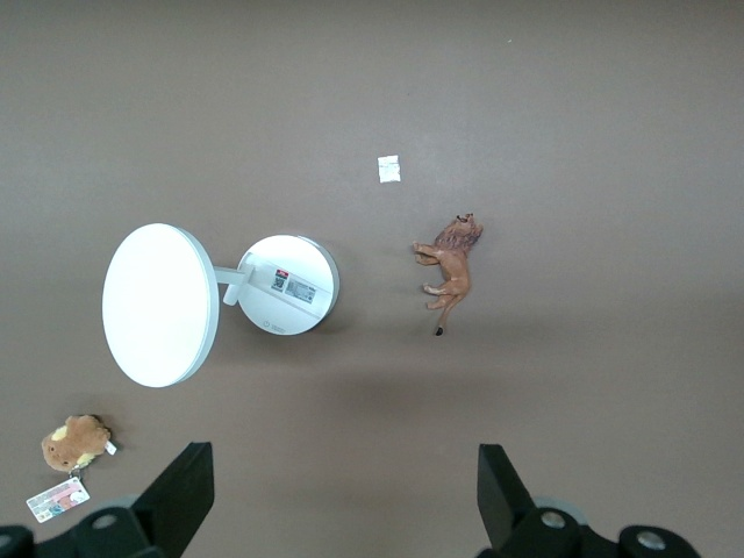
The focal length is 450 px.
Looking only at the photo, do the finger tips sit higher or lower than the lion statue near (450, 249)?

lower

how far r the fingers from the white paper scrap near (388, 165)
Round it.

~42 centimeters

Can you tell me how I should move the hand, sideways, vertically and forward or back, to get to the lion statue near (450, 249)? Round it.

10 centimeters right; 7 centimeters up; 36 centimeters forward

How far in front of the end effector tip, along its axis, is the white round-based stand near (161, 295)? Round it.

~16 centimeters

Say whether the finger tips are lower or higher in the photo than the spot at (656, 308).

lower

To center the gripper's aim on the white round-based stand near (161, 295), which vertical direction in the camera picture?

up

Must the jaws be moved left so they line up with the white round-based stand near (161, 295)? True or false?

true

